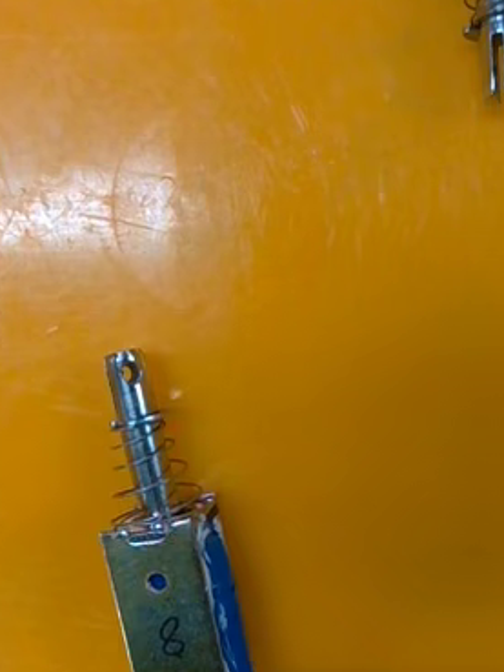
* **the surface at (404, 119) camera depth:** 4 inches
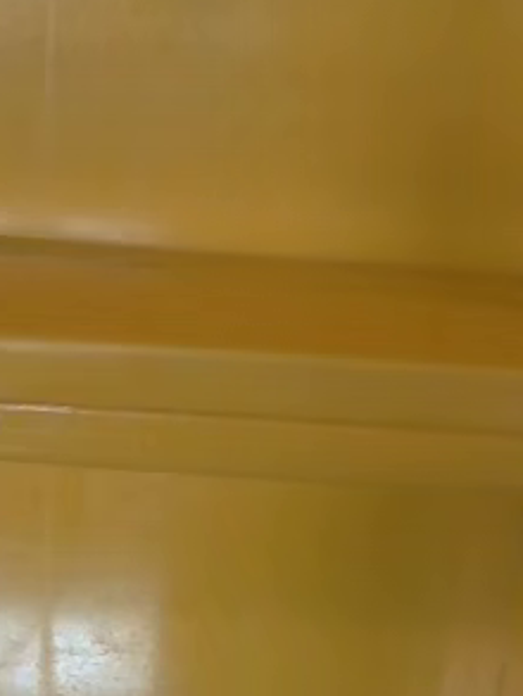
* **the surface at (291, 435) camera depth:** 8 inches
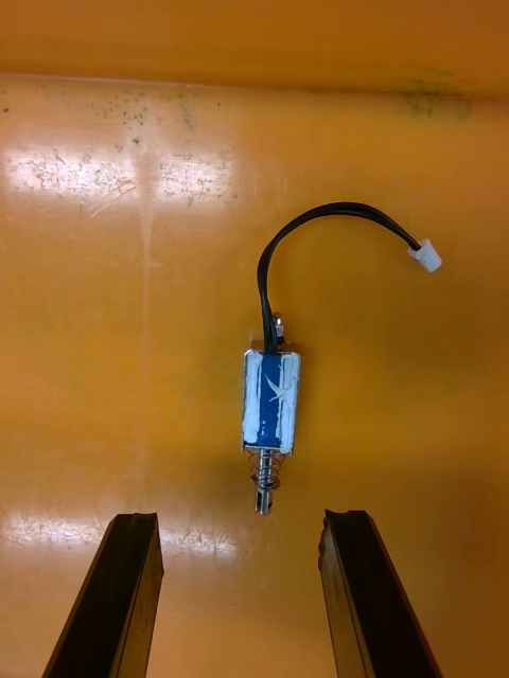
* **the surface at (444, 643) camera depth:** 6 inches
